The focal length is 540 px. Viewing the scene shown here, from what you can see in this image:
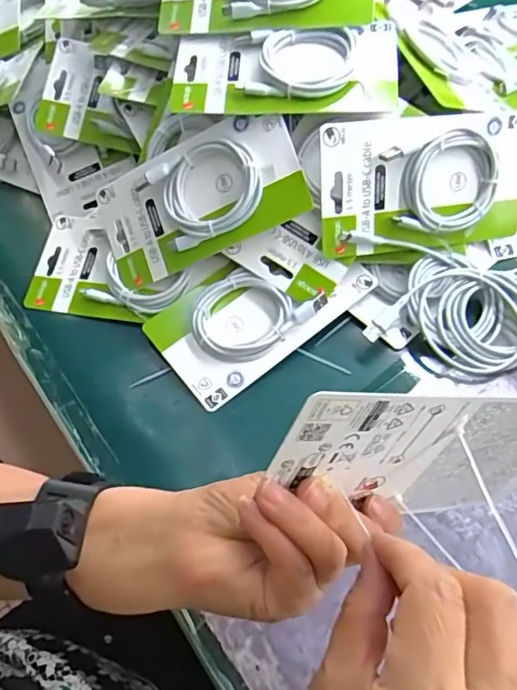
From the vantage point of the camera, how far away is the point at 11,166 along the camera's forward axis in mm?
579

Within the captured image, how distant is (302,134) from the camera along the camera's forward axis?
17.77 inches

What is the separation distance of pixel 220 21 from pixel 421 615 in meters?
0.466

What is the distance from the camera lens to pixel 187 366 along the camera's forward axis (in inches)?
17.40

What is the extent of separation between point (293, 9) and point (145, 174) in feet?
0.590

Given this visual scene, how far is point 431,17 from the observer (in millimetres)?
503

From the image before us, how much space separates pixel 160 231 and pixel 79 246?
9.3 cm

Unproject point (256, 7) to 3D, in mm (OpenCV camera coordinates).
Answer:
(-2, -273, 451)

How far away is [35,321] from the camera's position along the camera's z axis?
47.9 centimetres

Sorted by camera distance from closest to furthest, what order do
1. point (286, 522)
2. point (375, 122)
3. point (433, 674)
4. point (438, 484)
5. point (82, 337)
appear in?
1. point (433, 674)
2. point (286, 522)
3. point (438, 484)
4. point (375, 122)
5. point (82, 337)

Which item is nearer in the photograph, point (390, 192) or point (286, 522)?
point (286, 522)

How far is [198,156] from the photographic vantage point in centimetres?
45.3

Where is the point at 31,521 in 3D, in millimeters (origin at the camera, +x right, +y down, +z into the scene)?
(-104, 81, 245)

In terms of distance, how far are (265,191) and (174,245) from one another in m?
0.087

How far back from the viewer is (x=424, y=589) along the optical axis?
0.184 metres

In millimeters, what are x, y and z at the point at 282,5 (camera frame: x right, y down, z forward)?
(20, -275, 453)

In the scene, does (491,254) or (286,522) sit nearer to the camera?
(286,522)

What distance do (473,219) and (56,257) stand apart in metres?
0.371

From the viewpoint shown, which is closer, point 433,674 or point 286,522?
point 433,674

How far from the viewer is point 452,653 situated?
17.1cm

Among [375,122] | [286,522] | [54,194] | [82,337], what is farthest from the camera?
[54,194]

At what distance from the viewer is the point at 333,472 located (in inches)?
9.72

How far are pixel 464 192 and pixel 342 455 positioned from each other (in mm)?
307
